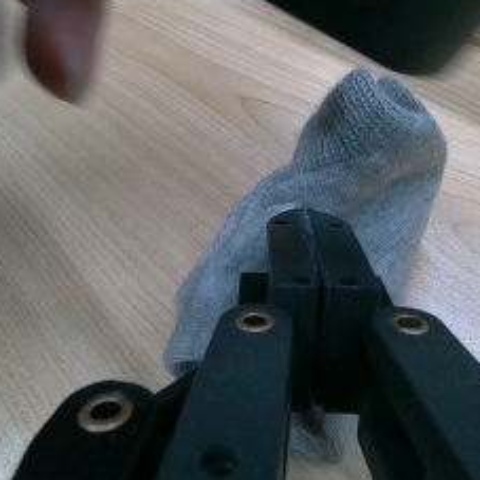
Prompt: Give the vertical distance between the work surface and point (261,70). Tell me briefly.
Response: Its height is 0.0 centimetres.

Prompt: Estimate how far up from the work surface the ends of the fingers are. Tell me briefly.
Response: The tips are 2.0 centimetres up.

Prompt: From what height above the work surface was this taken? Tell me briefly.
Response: It's 11.4 centimetres up.

